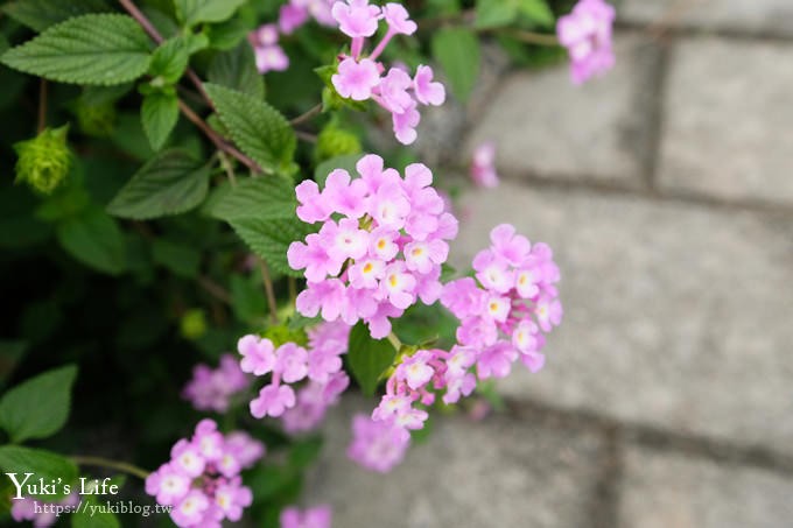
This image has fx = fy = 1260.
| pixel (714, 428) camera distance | 408 mm. |
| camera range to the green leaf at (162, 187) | 295 mm. |
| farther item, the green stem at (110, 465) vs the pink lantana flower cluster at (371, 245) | The green stem. |
